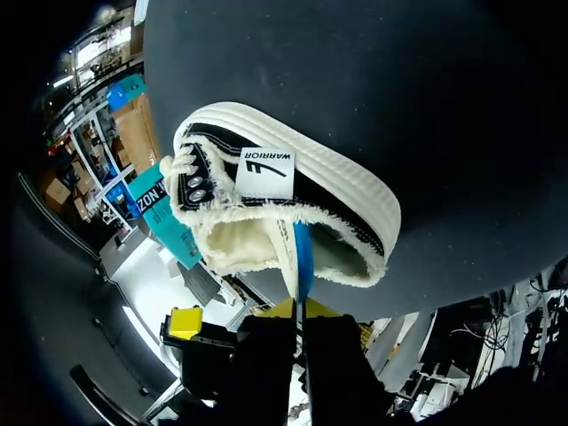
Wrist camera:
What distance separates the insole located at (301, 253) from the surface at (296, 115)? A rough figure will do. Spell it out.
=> ten centimetres
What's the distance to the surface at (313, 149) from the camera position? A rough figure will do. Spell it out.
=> twelve centimetres
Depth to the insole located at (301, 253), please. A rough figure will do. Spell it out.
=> ten centimetres
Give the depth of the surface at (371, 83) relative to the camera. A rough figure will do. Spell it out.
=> eight centimetres
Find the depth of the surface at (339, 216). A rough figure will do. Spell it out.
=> ten centimetres
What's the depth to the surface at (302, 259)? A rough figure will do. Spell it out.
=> ten centimetres
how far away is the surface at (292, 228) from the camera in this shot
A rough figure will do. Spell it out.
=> ten centimetres
